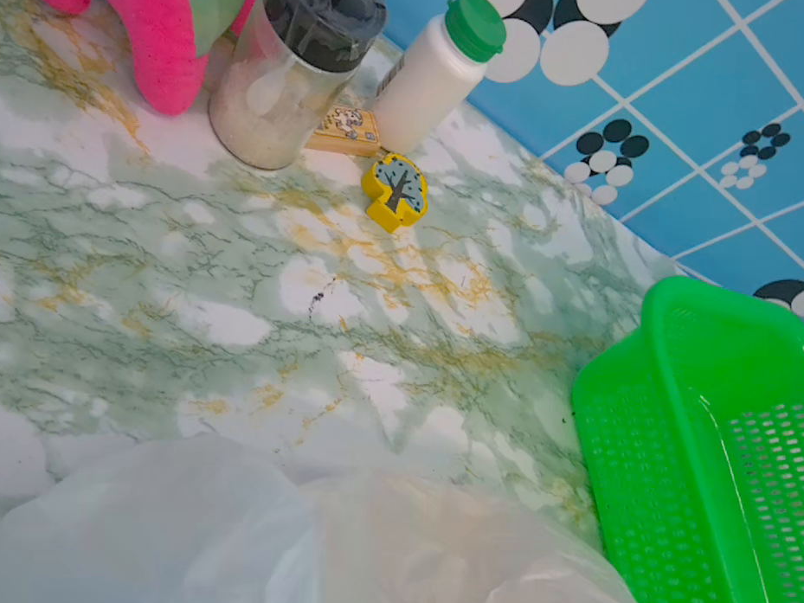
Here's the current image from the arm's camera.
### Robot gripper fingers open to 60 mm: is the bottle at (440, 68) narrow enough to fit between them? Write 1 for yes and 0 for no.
1

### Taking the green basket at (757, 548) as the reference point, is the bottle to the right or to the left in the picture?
left

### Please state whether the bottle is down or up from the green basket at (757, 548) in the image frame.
up

